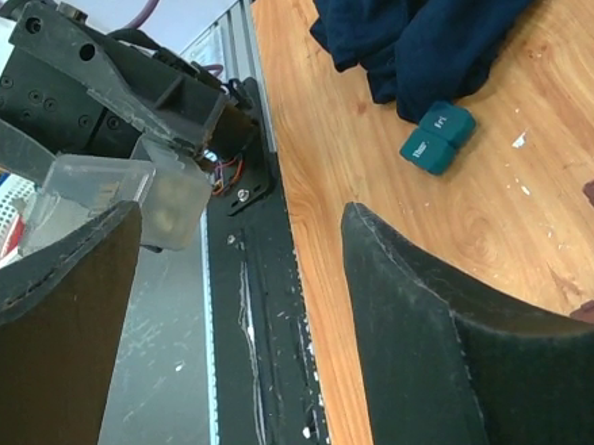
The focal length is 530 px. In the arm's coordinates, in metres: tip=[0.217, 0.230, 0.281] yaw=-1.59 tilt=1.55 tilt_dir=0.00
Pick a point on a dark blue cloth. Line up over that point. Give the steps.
Dark blue cloth: at (421, 7)
Where the gripper would land: (556, 394)
Offset right in the image: about 0.006 m (measured in the arm's xy plane; from this camera angle, the point appears left of the landing spot)
Offset up in the image: about 0.306 m
Image right, in the arm's axes = (cos(yaw), sin(yaw)) = (cos(-1.59), sin(-1.59)) = (-0.019, -1.000)
Image up, in the arm's axes = (-sin(yaw), cos(yaw)) = (1.000, -0.019)
Move = offset right * image right + offset up * image up = 0.006 * (-0.019, -1.000) + 0.306 * (1.000, -0.019) = (0.306, -0.012) m
New position = tip + move = (0.217, 0.230) + (0.306, -0.012) = (0.523, 0.218) m
Distance to move = sqrt(0.306^2 + (-0.012)^2) = 0.306 m
Lined up already (within 0.02 m)? 0.306 >= 0.02, so no
